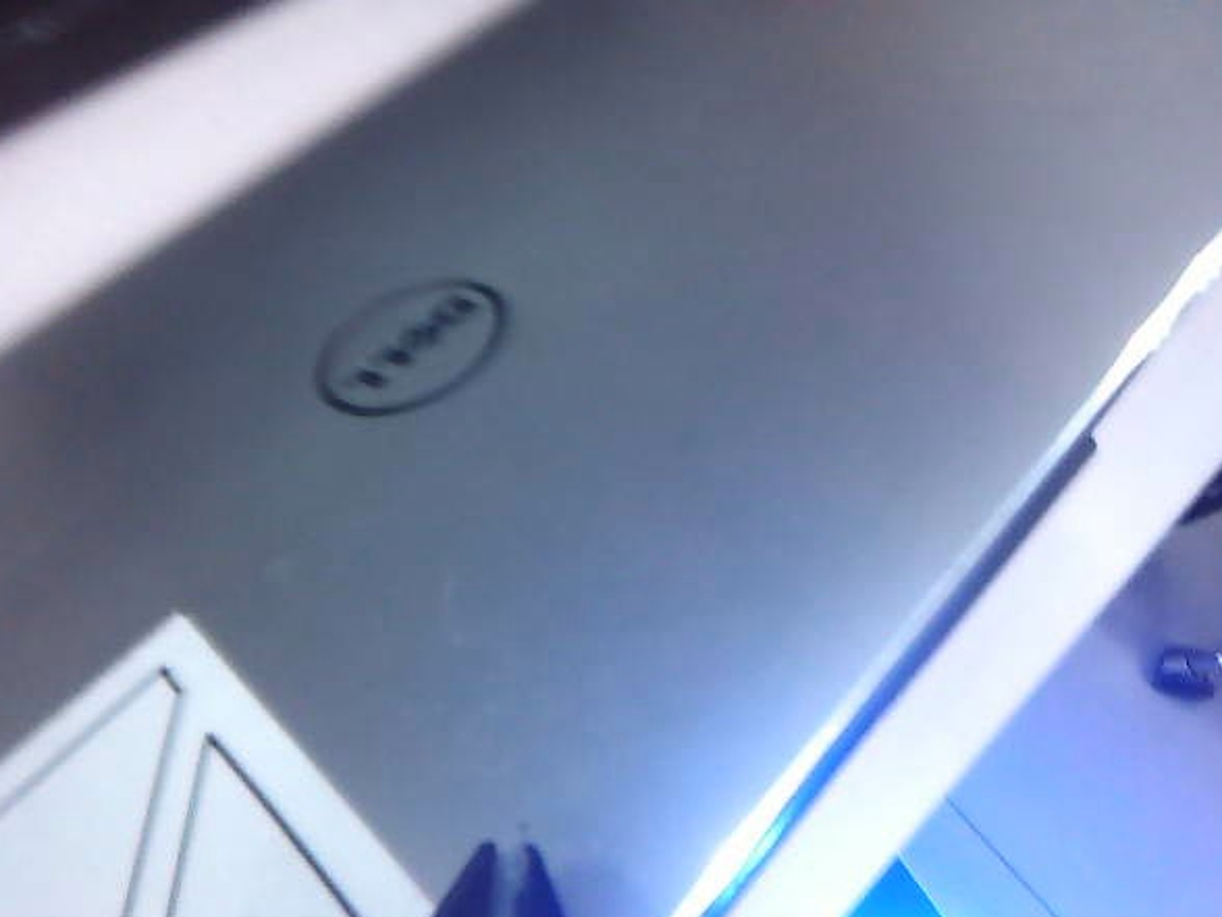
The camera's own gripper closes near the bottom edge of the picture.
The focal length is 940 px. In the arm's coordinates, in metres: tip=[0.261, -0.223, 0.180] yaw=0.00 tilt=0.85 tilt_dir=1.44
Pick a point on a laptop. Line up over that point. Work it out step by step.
Laptop: at (555, 435)
Going straight down, the gripper lands at: (467, 846)
Error right in the image ≈ 0.009 m
Error up in the image ≈ 0.070 m
Image right, in the arm's axes = (cos(yaw), sin(yaw)) = (cos(0.00), sin(0.00)) = (1.000, 0.000)
Image up, in the arm's axes = (-sin(yaw), cos(yaw)) = (0.000, 1.000)
Move = error right × image right + error up × image up = 0.009 × (1.000, 0.000) + 0.070 × (0.000, 1.000) = (0.009, 0.070) m
New position = tip + move = (0.261, -0.223) + (0.009, 0.070) = (0.270, -0.153) m
Length of the move = √(0.009² + 0.070²) = 0.071 m
Already lined up (within 0.02 m)? 0.071 ≥ 0.02, so no
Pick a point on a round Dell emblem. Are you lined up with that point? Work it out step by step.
Round Dell emblem: at (422, 337)
Going straight down, the gripper lands at: (467, 846)
Error right in the image ≈ -0.018 m
Error up in the image ≈ 0.100 m
Image right, in the arm's axes = (cos(yaw), sin(yaw)) = (cos(0.00), sin(0.00)) = (1.000, 0.000)
Image up, in the arm's axes = (-sin(yaw), cos(yaw)) = (0.000, 1.000)
Move = error right × image right + error up × image up = -0.018 × (1.000, 0.000) + 0.100 × (0.000, 1.000) = (-0.018, 0.100) m
New position = tip + move = (0.261, -0.223) + (-0.018, 0.100) = (0.243, -0.123) m
Length of the move = √((-0.018)² + 0.100²) = 0.102 m
Lined up (within 0.02 m)? 0.102 ≥ 0.02, so no
